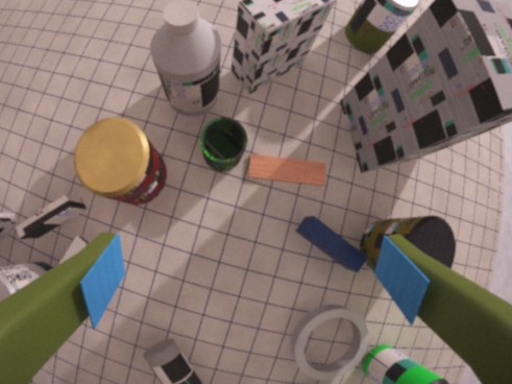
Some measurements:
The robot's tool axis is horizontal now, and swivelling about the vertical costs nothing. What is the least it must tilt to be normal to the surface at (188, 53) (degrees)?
About 34°.
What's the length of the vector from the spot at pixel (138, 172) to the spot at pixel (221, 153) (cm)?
About 13cm.
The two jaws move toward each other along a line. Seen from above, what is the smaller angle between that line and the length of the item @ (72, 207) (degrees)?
About 31°.
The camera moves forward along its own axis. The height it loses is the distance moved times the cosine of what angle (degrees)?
About 10°.
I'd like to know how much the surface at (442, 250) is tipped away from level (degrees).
About 0°.
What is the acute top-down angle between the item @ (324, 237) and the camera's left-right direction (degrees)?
About 37°.
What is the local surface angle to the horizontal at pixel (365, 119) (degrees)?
About 90°.
